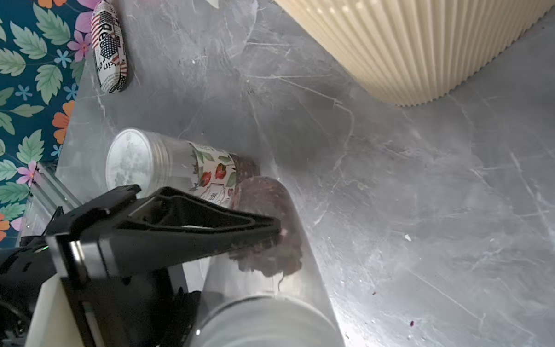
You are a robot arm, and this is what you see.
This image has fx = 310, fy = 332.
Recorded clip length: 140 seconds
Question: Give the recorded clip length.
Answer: 140 seconds

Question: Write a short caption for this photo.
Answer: Robot gripper beside clear plastic containers

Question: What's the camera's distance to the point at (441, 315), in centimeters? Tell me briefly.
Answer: Maybe 28.3cm.

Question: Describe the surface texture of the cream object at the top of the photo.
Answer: Ridged, with parallel grooves

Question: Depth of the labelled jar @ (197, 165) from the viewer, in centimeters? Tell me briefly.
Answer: Depth: 28.5cm.

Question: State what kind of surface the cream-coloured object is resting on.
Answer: The cream-coloured object is on a grey surface with pale veins.

